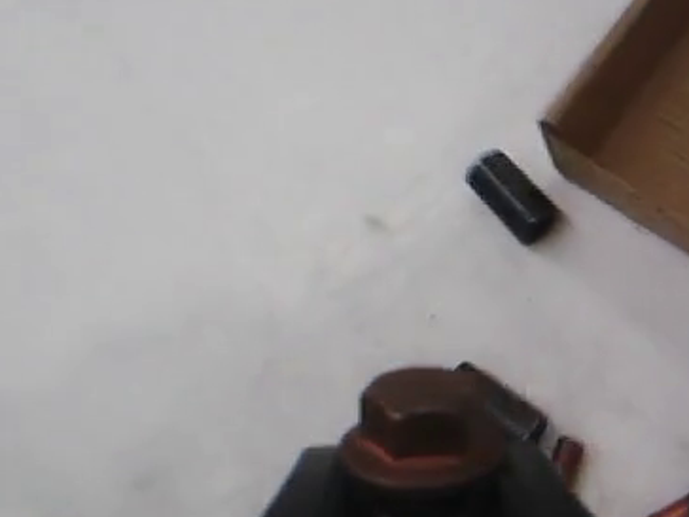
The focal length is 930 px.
Which would the camera see as farther away: pixel (247, 483) or pixel (194, 112)?
[a] pixel (194, 112) [b] pixel (247, 483)
Answer:
a
I want to know how far pixel (199, 313) is from the camera.
[a] 37.6 cm [b] 17.1 cm
Answer:
a
Does the camera see pixel (203, 205) from a shorter distance than pixel (566, 160)?
[a] No [b] Yes
Answer:
a
Is pixel (72, 180) in front of pixel (345, 385), as seen from the camera?
[a] No [b] Yes
Answer:
a
